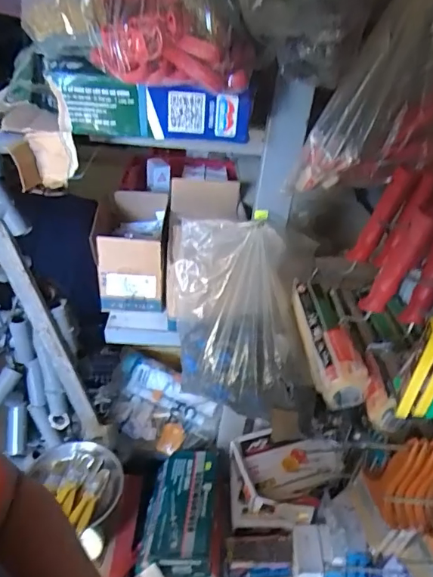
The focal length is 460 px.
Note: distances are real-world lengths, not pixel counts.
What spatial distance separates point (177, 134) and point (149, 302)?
42.3 centimetres

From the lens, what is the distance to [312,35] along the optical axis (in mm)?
531

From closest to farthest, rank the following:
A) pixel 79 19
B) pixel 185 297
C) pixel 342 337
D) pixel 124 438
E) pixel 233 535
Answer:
pixel 79 19 < pixel 342 337 < pixel 185 297 < pixel 233 535 < pixel 124 438

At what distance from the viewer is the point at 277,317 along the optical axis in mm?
845

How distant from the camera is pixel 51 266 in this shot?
155.3 cm

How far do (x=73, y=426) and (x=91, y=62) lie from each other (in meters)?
0.794

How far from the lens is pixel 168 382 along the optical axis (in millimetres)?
1221

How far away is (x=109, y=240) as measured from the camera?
2.926 ft

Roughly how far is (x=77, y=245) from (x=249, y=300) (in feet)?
2.959

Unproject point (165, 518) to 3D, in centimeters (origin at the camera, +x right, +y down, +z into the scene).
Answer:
(-11.2, 50.9, 98.6)

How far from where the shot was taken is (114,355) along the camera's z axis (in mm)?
1711

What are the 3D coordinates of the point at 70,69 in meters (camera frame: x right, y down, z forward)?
(-0.187, -0.279, 0.605)

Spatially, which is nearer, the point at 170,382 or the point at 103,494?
the point at 103,494

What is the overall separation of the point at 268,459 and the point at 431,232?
2.409ft

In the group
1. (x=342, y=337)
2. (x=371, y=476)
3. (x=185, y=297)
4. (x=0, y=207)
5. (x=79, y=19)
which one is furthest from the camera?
(x=185, y=297)

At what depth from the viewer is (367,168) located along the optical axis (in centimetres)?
71.4

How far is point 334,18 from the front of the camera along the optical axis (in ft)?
1.644

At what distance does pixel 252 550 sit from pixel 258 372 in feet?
1.561

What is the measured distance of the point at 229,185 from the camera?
3.318 ft

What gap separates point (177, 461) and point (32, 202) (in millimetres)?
983

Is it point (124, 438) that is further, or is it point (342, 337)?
point (124, 438)

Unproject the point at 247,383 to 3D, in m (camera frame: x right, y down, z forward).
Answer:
(0.058, 0.179, 0.851)

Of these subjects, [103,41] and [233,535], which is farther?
[233,535]
